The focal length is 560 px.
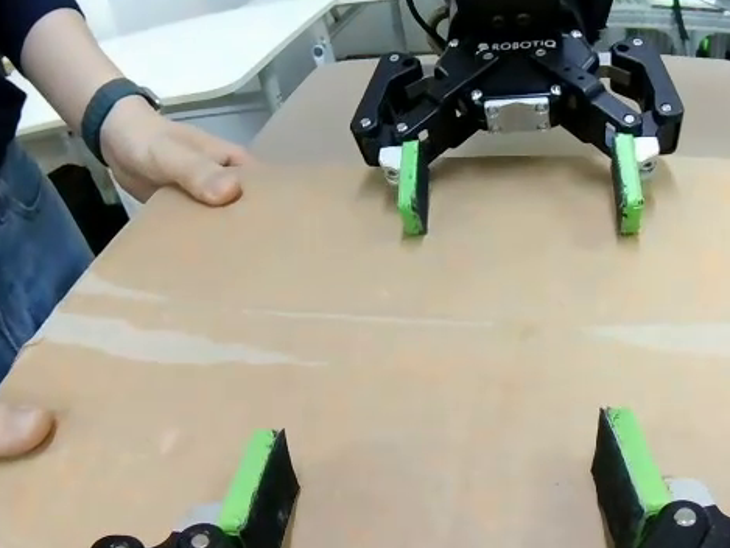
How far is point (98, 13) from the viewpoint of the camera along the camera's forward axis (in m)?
1.512

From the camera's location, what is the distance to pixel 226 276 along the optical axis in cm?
23.2

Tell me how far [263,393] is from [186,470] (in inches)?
1.41

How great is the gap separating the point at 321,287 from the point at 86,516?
0.118 m

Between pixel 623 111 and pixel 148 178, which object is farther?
pixel 148 178

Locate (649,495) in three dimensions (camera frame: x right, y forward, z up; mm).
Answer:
(55, 94, -43)

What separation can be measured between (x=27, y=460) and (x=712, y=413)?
0.223 meters

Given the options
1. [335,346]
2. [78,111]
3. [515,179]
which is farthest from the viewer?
[78,111]

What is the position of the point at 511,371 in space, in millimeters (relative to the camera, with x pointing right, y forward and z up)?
(44, 165, -30)

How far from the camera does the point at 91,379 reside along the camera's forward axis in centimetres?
19.5

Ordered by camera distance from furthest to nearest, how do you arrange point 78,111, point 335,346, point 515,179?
point 78,111 → point 515,179 → point 335,346

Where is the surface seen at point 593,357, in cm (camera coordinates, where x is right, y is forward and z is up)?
(7.1, 16.4, -2.6)

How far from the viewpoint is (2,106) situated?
0.398 meters

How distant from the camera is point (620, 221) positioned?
20.6cm

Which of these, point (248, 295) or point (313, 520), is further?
point (248, 295)

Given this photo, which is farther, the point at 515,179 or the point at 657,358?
the point at 515,179

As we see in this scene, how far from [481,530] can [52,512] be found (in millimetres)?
131

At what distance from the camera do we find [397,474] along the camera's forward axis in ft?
0.472

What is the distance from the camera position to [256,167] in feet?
1.012

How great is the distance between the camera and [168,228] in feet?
0.905

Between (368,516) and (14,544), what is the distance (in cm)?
11.7

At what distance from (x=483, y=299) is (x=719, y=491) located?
0.102 meters

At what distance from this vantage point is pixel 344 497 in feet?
0.460
